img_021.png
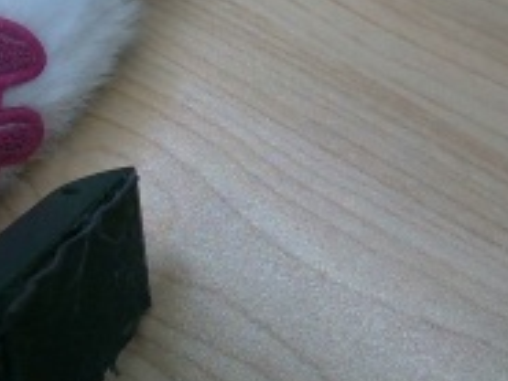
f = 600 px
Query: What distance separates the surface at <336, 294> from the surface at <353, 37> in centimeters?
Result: ~5.5 centimetres
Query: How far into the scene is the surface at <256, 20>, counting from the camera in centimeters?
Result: ~12.7 centimetres
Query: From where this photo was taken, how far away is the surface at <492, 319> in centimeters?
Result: ~9.3 centimetres
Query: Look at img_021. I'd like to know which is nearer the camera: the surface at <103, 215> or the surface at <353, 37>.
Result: the surface at <103, 215>
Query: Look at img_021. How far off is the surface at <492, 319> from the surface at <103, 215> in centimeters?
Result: ~6.2 centimetres
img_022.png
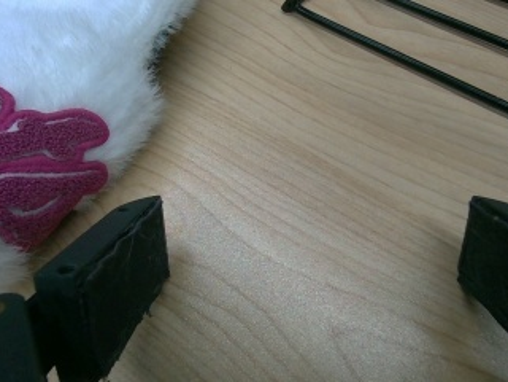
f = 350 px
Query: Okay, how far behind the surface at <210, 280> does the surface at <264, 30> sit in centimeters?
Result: ~4.9 centimetres
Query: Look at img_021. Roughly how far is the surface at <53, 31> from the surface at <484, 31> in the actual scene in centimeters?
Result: ~8.6 centimetres
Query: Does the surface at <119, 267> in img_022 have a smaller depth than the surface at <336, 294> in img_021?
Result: yes
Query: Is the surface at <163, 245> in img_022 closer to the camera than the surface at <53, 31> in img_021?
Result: yes
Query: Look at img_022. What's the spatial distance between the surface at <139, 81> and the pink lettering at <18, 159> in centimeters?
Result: ~4.6 centimetres
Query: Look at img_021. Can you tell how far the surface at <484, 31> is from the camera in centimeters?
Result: ~11.8 centimetres
